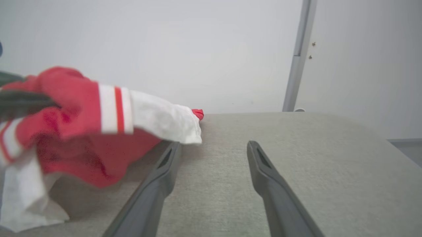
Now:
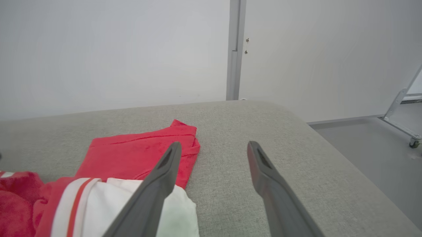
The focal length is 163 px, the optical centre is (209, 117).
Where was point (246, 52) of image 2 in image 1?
[310, 57]
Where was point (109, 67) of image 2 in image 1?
[168, 72]
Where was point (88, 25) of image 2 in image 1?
[153, 30]
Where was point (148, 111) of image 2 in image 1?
[208, 119]
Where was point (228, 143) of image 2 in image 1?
[310, 169]
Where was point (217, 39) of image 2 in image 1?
[280, 42]
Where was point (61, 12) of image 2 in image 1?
[129, 17]
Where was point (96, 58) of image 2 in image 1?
[157, 62]
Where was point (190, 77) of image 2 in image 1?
[246, 84]
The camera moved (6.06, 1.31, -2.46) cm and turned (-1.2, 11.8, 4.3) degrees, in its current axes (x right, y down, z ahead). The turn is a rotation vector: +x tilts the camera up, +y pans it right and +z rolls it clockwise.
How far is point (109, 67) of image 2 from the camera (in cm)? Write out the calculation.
In image 1: (168, 72)
Lens distortion: small
Without the rotation = (168, 72) rotated by (1.2, -11.8, -4.3) degrees = (126, 69)
Parallax in x = 126 - 109 = 17 px
Pixels from centre = 126 - 209 = -83 px
Depth = (focal length * move right - pixels from centre * move ahead) / parallax = (163 * 6.06 - (-83) * (-2.46)) / 17 = (987.78 - 204.18) / 17 = 783.6 / 17 = 46.1 cm
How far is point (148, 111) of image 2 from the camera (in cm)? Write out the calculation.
In image 1: (208, 119)
Lens distortion: small
Without the rotation = (208, 119) rotated by (1.2, -11.8, -4.3) degrees = (174, 117)
Parallax in x = 174 - 148 = 26 px
Pixels from centre = 174 - 209 = -35 px
Depth = (focal length * move right - pixels from centre * move ahead) / parallax = (163 * 6.06 - (-35) * (-2.46)) / 26 = (987.78 - 86.1) / 26 = 901.68 / 26 = 34.7 cm
